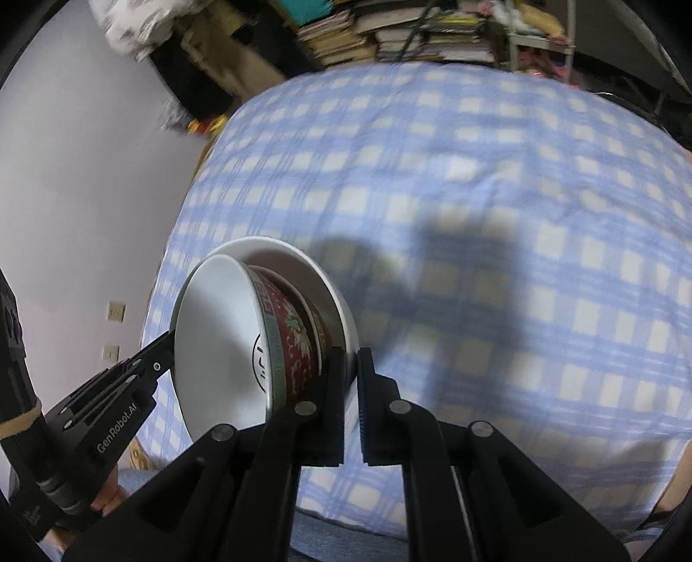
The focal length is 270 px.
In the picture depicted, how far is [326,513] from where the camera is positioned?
8.53 inches

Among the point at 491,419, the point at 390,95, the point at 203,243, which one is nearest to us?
the point at 491,419

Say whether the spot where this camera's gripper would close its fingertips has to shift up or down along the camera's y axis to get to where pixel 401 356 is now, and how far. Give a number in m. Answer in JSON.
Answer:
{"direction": "down", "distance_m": 0.023}

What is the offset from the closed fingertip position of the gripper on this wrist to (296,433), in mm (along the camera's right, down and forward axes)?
(-15, 4, -64)

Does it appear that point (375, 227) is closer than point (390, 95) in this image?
Yes

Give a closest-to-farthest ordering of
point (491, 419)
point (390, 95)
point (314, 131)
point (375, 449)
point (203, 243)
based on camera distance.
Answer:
point (375, 449) < point (491, 419) < point (390, 95) < point (314, 131) < point (203, 243)

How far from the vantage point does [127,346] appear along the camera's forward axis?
0.929 metres

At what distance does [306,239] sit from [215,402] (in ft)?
0.608

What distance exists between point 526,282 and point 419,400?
13.5 centimetres

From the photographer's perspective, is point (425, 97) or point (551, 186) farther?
point (425, 97)

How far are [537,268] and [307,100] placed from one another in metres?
0.389

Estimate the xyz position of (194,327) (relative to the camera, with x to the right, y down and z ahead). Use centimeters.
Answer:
(-9.8, 2.6, 15.2)

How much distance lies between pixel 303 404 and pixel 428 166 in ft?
0.793

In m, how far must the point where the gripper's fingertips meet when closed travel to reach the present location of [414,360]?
0.106

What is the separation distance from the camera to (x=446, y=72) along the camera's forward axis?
0.253m

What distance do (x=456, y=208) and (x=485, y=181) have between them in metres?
0.041

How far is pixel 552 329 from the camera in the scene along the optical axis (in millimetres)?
168

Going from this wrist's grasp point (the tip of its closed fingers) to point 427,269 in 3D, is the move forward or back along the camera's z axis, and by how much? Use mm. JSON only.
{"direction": "forward", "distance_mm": 95}

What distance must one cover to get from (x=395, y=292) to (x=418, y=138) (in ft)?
0.558

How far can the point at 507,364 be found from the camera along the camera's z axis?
181 mm

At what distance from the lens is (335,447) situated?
0.214 feet

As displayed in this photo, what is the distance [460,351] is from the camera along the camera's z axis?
200 millimetres

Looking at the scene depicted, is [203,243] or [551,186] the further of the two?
[203,243]

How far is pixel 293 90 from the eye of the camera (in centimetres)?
37.3

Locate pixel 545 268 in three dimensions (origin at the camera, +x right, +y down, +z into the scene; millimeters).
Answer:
(169, -16, 178)

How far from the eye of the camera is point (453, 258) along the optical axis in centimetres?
21.6

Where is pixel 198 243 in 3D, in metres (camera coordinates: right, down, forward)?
(-0.231, -0.070, 0.370)
